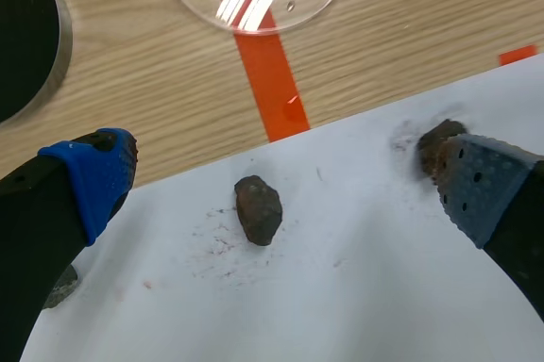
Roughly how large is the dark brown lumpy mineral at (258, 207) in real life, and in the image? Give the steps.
Physical size ≈ 3.0 cm
Edge pixels: (249, 176), (269, 244)
Apparent size = √((269 − 249)² + (244 − 176)²) = 71 px
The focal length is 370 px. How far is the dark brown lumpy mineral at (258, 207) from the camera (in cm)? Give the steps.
Distance = focal length × physical size ÷ apparent size = 370 × 3.0 ÷ 71 = 15.6 cm
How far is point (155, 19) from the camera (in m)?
0.168
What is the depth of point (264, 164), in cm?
17.0
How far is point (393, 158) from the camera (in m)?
0.172
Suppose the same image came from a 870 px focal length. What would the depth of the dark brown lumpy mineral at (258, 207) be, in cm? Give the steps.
Distance = focal length × physical size ÷ apparent size = 870 × 3.0 ÷ 71 = 36.8 cm
